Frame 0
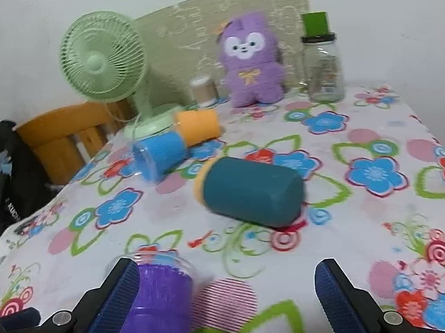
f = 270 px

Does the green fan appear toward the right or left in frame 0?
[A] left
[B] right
[A] left

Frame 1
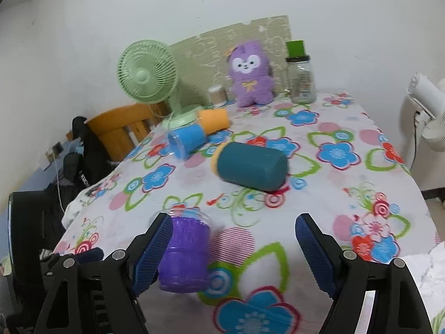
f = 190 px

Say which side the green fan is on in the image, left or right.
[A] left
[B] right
[A] left

